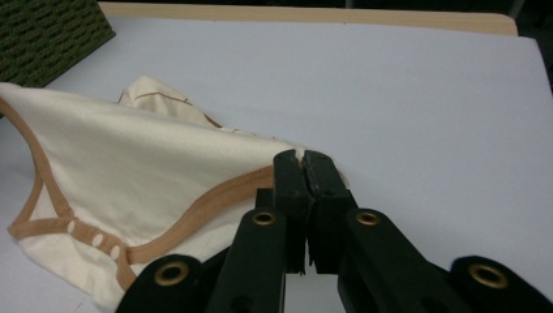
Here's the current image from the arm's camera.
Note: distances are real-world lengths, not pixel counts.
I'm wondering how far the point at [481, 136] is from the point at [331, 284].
6.6 in
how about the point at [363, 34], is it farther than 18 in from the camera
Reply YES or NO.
NO
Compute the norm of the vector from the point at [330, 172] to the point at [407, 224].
4.9 in
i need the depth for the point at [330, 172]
3.6 in
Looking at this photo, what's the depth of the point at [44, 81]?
14.8 in
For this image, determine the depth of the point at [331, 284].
6.7 in
